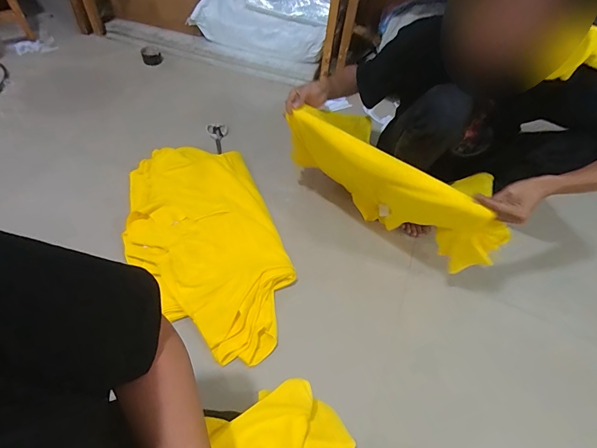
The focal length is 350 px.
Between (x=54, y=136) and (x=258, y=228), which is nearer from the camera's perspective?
(x=258, y=228)

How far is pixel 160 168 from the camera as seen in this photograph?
1095 millimetres

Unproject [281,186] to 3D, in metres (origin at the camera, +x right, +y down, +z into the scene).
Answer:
(-0.058, -0.129, 1.214)

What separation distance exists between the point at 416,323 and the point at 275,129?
32.09 inches

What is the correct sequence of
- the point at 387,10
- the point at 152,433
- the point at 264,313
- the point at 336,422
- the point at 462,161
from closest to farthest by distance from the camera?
the point at 152,433 → the point at 336,422 → the point at 264,313 → the point at 462,161 → the point at 387,10

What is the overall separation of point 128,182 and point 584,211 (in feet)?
5.03

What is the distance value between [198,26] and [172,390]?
168.6cm

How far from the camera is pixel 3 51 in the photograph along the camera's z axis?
5.020 feet

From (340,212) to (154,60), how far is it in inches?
43.29

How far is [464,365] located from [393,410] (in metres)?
0.21

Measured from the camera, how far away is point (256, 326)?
0.86 m

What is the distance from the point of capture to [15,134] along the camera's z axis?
1.28m

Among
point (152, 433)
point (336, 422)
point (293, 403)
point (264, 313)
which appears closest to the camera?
point (152, 433)

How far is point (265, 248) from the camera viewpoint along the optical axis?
0.97 meters

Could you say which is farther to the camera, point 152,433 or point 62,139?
point 62,139

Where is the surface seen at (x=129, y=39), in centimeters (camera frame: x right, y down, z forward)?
(-75.3, -82.5, 156.8)

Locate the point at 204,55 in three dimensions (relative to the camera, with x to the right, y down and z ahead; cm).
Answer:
(-42.6, -76.3, 158.8)

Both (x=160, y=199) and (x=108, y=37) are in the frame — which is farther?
(x=108, y=37)

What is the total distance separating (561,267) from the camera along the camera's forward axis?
107.3 centimetres

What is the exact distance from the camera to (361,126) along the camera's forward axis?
112.0 centimetres

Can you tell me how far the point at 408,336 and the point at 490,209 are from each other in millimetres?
404

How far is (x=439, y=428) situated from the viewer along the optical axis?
760 millimetres

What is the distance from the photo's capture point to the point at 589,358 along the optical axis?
0.89 metres
